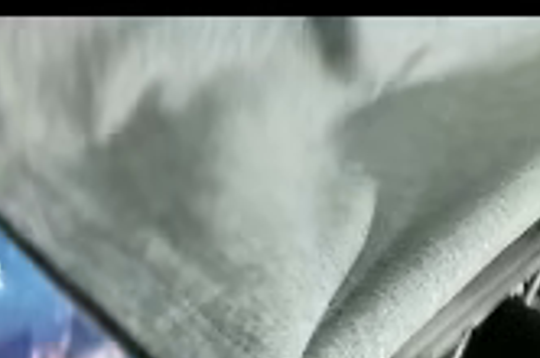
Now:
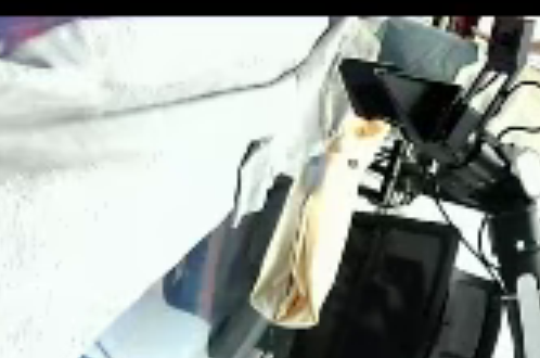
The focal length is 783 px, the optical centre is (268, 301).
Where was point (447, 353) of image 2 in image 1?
out of view
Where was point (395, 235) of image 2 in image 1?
out of view
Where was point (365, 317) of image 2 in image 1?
out of view
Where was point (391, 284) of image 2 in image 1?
out of view
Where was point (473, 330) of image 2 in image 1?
out of view
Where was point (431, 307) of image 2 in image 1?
out of view
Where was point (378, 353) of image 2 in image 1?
out of view
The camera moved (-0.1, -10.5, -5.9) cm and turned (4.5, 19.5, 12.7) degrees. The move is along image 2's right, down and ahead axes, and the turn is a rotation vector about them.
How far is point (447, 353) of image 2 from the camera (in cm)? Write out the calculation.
In image 1: out of view, so can't triangulate
Depth ≈ 187.2 cm
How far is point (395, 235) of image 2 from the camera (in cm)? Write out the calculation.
In image 1: out of view, so can't triangulate
Depth ≈ 185.9 cm
